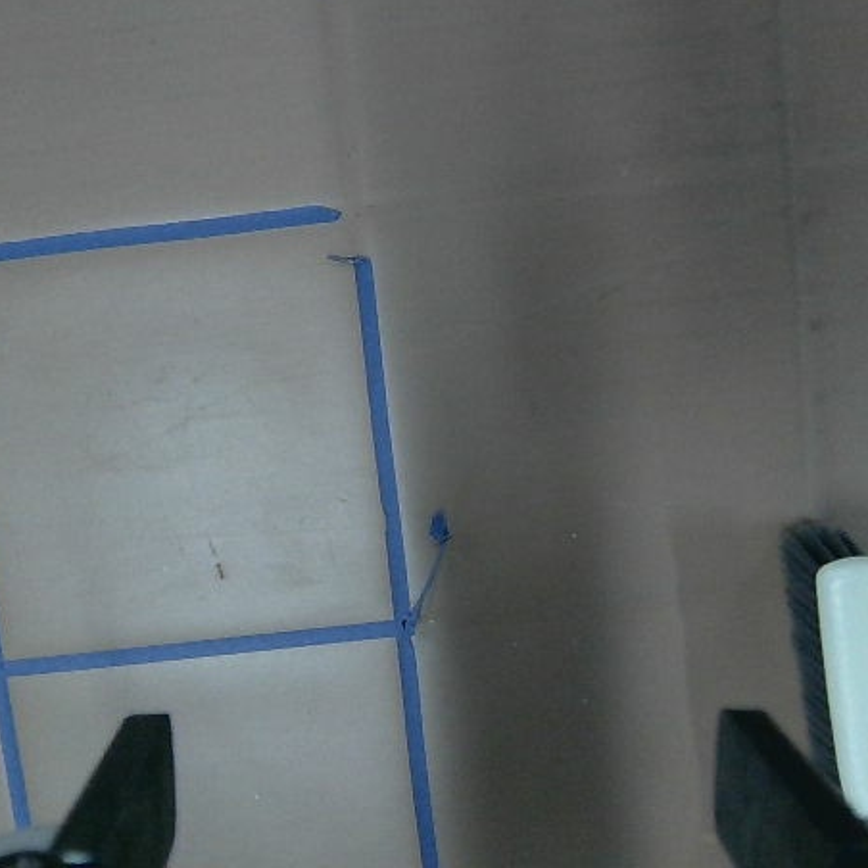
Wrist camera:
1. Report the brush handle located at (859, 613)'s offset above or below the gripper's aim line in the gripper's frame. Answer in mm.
It's 79mm down.
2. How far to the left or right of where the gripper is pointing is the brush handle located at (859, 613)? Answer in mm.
About 228mm right, I think.
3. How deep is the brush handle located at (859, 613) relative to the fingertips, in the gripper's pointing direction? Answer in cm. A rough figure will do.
It's 29cm.
